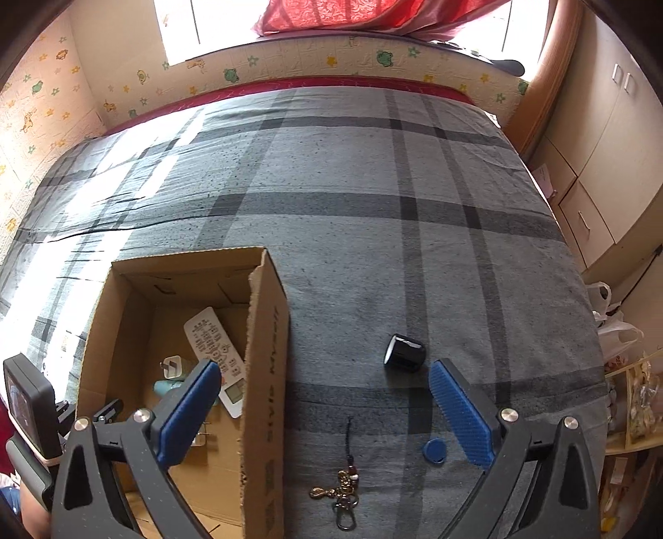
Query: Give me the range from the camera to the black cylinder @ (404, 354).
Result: The camera is 24.8 centimetres from the black cylinder @ (404, 354).
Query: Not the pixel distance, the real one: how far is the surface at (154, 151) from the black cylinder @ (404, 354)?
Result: It comes to 80.7 centimetres.
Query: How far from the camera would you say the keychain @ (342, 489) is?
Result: Somewhere near 20.8 centimetres.
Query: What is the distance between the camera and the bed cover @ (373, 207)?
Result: Close to 38.4 centimetres.
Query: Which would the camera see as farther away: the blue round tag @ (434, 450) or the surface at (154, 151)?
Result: The surface at (154, 151) is more distant.
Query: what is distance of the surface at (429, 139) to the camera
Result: Roughly 48.5 centimetres from the viewpoint.
